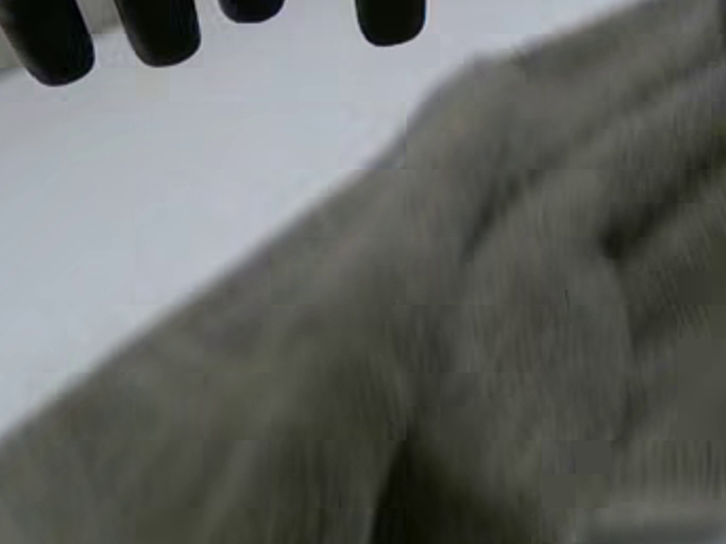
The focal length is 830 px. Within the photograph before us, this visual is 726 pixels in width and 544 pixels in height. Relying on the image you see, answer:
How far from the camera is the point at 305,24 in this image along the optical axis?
58.5 centimetres

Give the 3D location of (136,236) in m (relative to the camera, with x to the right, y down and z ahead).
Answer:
(-0.107, -0.017, 0.399)

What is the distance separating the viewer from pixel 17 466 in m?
0.286

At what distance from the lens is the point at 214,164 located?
44.1 cm

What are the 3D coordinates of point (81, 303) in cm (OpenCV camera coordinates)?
(-12.0, 1.4, 36.2)

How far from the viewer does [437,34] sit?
0.516 meters

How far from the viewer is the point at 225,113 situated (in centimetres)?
49.3

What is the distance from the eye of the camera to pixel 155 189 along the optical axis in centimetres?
43.4

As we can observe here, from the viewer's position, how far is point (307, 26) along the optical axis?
0.584 metres

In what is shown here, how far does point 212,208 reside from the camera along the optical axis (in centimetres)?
40.3

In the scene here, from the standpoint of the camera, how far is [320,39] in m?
0.554

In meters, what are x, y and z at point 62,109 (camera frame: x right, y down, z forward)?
(-0.201, -0.110, 0.569)
